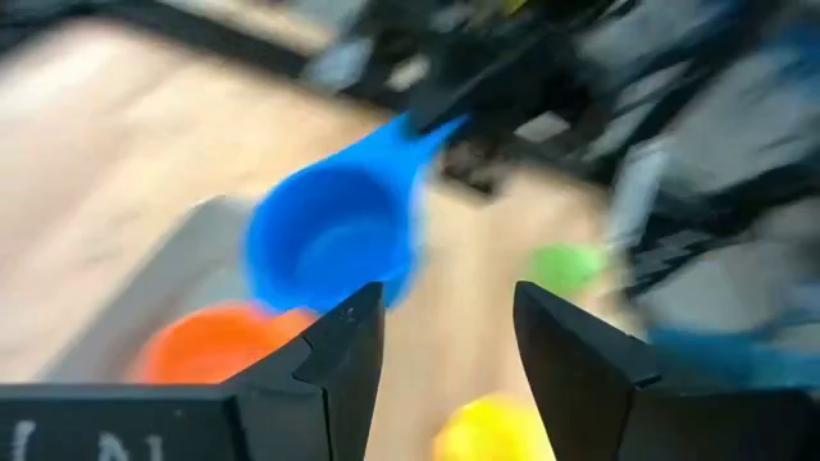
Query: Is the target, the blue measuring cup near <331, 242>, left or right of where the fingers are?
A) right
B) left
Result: B
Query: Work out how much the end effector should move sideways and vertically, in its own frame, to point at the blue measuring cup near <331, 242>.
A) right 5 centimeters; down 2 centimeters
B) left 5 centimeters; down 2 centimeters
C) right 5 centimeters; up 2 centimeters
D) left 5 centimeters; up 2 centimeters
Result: B
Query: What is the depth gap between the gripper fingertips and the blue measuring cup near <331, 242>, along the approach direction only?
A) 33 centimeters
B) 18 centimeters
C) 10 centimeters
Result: C
